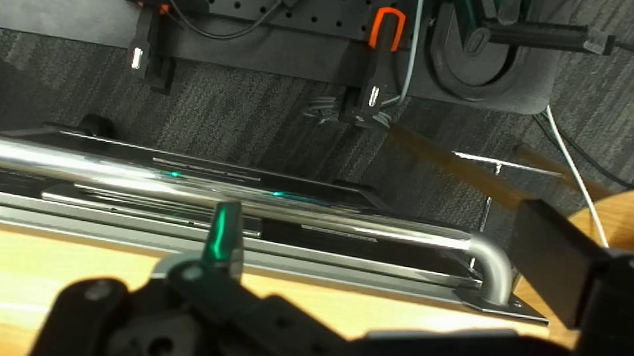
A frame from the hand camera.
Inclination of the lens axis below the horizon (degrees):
81
